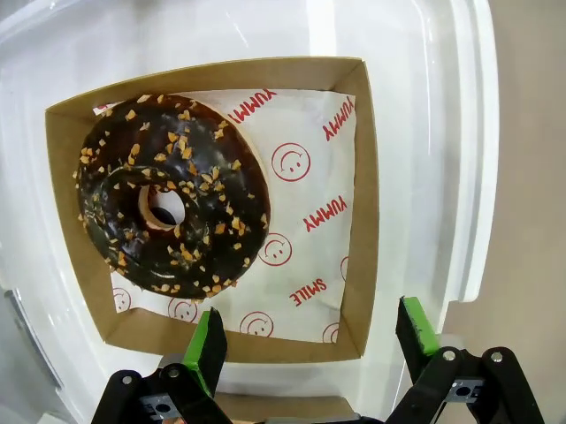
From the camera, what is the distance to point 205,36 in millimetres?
126

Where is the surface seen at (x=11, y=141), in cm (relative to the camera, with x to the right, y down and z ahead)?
(-17.6, -4.8, 15.1)

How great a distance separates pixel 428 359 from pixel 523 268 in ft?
0.41

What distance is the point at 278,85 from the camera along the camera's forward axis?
0.13 m

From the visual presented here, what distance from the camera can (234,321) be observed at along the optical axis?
0.17m

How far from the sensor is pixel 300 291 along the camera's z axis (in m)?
0.16

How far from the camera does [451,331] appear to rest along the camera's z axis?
0.583 ft

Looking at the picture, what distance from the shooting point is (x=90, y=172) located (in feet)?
0.40

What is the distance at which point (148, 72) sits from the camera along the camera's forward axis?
0.440ft

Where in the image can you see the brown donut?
[168, 199]

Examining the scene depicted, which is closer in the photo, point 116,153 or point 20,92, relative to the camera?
point 116,153

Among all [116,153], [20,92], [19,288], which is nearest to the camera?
[116,153]

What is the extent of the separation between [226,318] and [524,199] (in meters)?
0.19

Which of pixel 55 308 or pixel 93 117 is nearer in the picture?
pixel 93 117

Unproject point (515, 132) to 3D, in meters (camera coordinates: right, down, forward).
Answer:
(0.126, -0.045, 0.137)

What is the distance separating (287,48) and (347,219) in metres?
0.08

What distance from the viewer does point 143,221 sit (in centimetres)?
13.6

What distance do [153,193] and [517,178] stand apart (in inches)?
7.78
